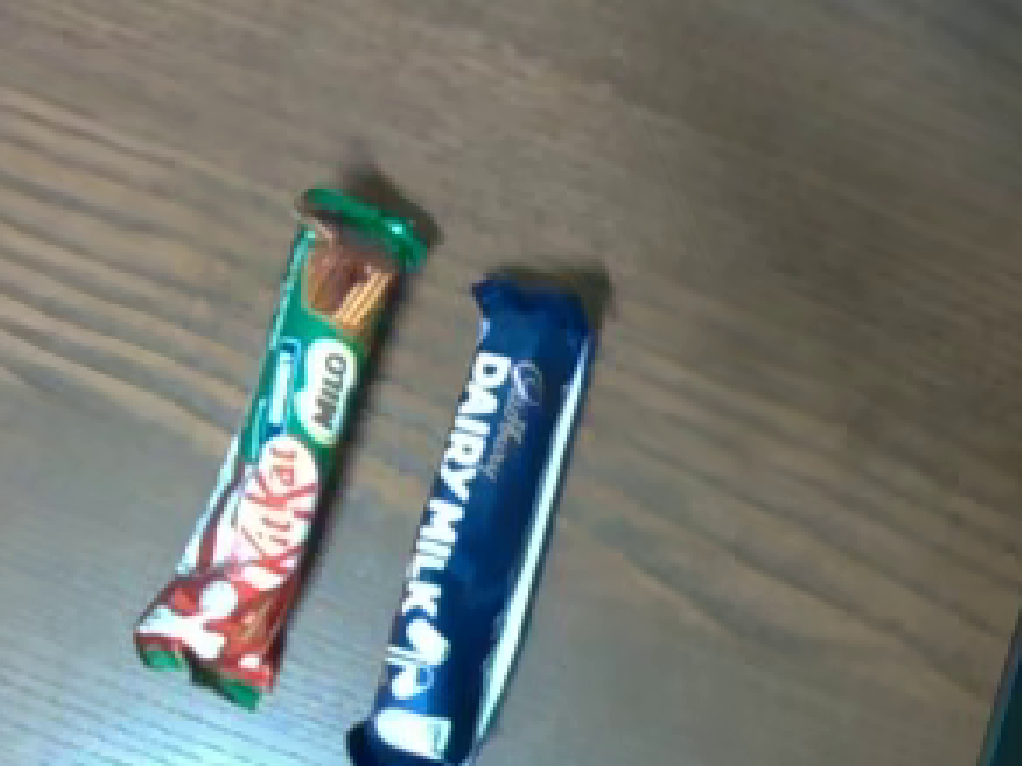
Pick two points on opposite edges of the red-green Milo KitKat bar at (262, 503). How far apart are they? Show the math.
Real size ≈ 13.7 cm
Endpoints: (196, 678), (375, 207)
Size in the image = √((375 - 196)² + (678 - 207)²) = 504 px
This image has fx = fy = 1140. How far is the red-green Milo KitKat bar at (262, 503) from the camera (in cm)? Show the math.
Distance = focal length × real size / size in the image = 1140 × 13.7 / 504 = 31.0 cm
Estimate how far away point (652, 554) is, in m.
0.33
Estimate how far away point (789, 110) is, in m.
0.35
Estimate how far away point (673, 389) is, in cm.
33.8
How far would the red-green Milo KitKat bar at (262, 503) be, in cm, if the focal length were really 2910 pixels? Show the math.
Distance = focal length × real size / size in the image = 2910 × 13.7 / 504 = 79.1 cm
